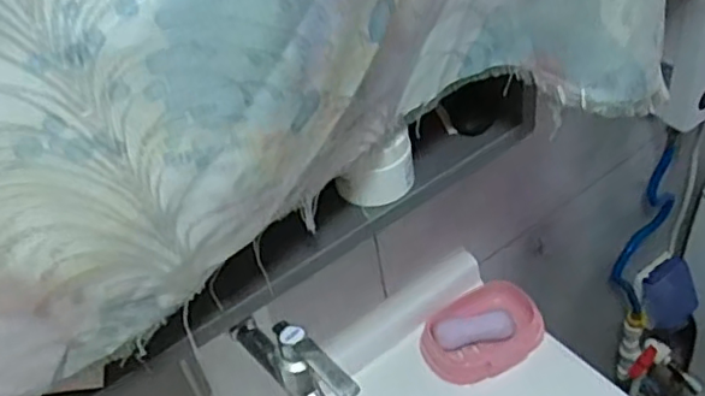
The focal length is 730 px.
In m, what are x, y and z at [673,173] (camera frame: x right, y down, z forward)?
(0.504, -0.039, 1.103)

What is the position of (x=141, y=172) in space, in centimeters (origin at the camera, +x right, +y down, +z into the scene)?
(-9.8, -1.1, 35.9)

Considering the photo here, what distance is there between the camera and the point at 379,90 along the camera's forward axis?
463 millimetres

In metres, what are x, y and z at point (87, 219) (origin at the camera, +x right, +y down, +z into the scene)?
(-0.122, 0.011, 0.356)

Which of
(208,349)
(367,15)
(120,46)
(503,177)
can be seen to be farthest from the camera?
(503,177)

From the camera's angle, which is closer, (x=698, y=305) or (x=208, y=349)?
(x=208, y=349)

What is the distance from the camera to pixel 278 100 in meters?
0.374

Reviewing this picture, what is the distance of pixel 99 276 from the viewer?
0.374 m

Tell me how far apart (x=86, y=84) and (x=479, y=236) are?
616mm

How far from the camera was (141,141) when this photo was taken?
1.162 ft

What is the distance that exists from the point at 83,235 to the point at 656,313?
1.187 m

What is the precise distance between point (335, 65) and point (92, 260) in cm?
15.5

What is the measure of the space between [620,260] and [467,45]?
0.751 m

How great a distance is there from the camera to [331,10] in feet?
1.209

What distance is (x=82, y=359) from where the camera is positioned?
39.7 cm

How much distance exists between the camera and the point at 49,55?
325mm

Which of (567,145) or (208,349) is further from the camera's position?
(567,145)

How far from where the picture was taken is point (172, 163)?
0.365m

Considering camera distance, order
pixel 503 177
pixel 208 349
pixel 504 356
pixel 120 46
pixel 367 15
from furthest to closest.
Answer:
1. pixel 503 177
2. pixel 504 356
3. pixel 208 349
4. pixel 367 15
5. pixel 120 46

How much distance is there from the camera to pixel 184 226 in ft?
1.258

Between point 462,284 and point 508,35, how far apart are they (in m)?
0.403

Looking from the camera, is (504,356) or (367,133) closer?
(367,133)

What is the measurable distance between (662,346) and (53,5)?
1291mm
